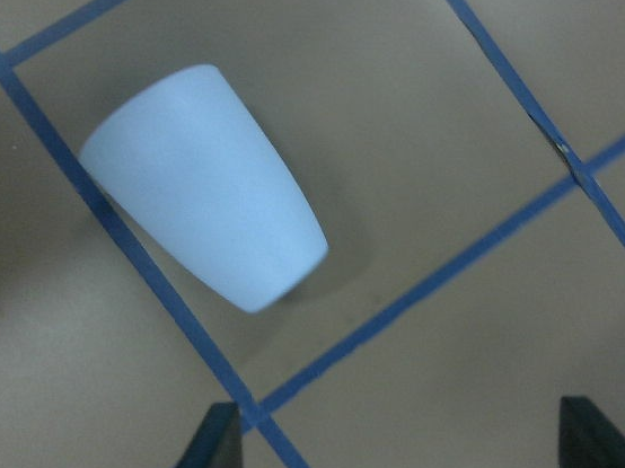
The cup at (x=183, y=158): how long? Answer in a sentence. That's around 11 centimeters.
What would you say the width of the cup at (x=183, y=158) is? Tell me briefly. 7 centimeters wide.
